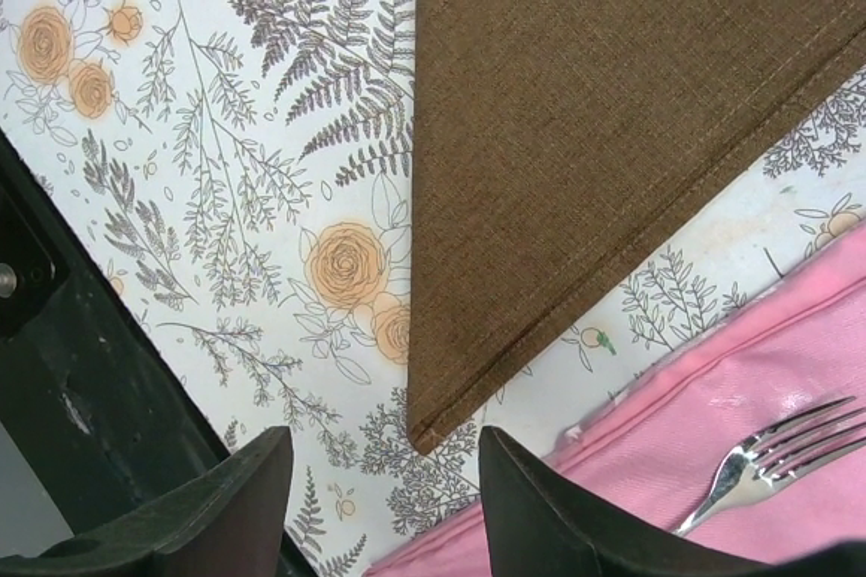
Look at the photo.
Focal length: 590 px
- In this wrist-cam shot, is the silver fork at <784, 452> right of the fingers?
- Yes.
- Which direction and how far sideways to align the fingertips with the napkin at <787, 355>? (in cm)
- Right 14 cm.
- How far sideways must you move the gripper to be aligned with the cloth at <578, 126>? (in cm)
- Right 8 cm.
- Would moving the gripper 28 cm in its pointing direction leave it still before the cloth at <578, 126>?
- No.
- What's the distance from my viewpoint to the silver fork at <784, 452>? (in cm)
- 22 cm.
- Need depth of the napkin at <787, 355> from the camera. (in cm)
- 21 cm.
